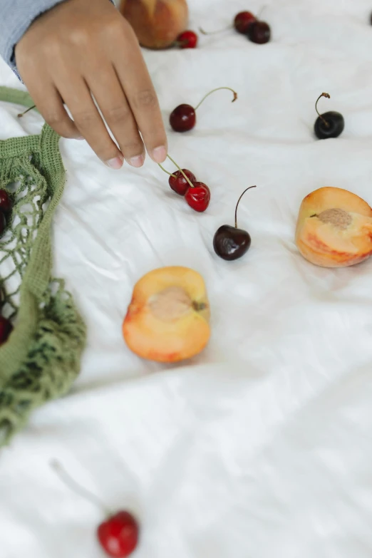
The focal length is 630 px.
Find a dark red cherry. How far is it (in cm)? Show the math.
Location: (231, 239)
Edges: (226, 259), (249, 186)
Size in the image = sqrt((249 - 226)**2 + (259 - 186)**2) = 77 px
Physical size ~ 5.1 cm
Depth = focal length * physical size / size in the image = 630 * 5.1 / 77 = 41.7 cm
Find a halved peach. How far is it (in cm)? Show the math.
Location: (168, 316)
Edges: (153, 360), (184, 267)
Size in the image = sqrt((184 - 153)**2 + (360 - 267)**2) = 98 px
Physical size ~ 5.8 cm
Depth = focal length * physical size / size in the image = 630 * 5.8 / 98 = 37.3 cm
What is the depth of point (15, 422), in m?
0.33
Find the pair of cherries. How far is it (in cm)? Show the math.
Location: (249, 28)
Edges: (200, 28), (271, 31)
Size in the image = sqrt((271 - 200)**2 + (31 - 28)**2) = 71 px
Physical size ~ 6.7 cm
Depth = focal length * physical size / size in the image = 630 * 6.7 / 71 = 59.5 cm
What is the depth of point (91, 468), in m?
0.34
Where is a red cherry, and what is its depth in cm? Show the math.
Location: (189, 112)
Edges: (171, 125), (231, 88)
Size in the image = sqrt((231 - 171)**2 + (125 - 88)**2) = 70 px
Physical size ~ 5.7 cm
Depth = focal length * physical size / size in the image = 630 * 5.7 / 70 = 51.3 cm
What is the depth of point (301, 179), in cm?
47.9
